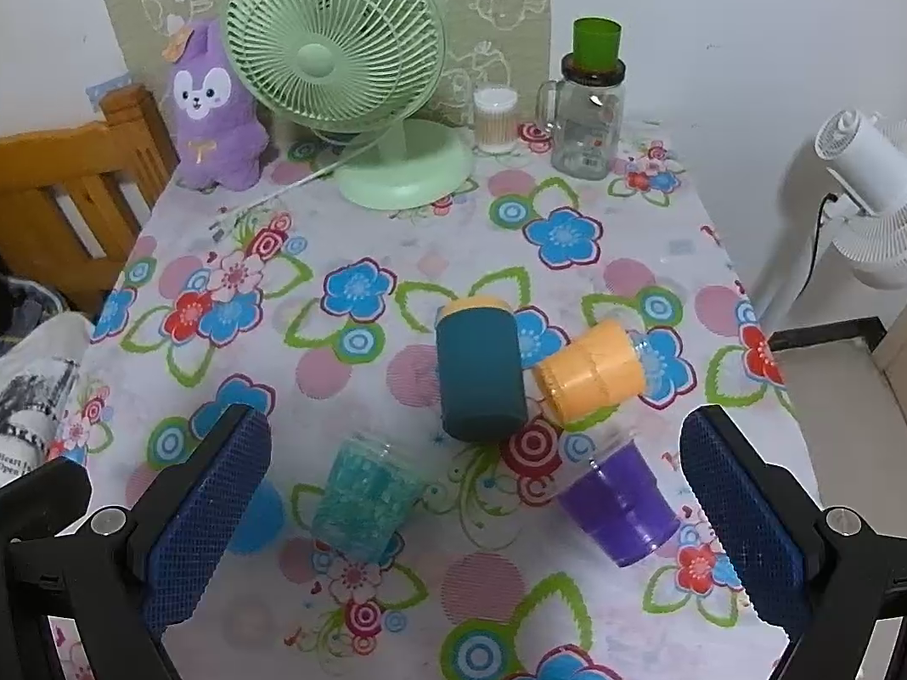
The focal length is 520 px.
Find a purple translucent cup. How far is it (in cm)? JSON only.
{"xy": [617, 502], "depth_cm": 30.0}
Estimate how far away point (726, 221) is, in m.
0.879
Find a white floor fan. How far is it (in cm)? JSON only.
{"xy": [893, 200], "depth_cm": 57.8}
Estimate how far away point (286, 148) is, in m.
0.698
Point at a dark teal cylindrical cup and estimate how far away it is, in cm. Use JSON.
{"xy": [479, 371], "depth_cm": 38.3}
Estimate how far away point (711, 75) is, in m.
0.669
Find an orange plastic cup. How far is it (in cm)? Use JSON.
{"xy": [588, 371], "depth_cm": 37.4}
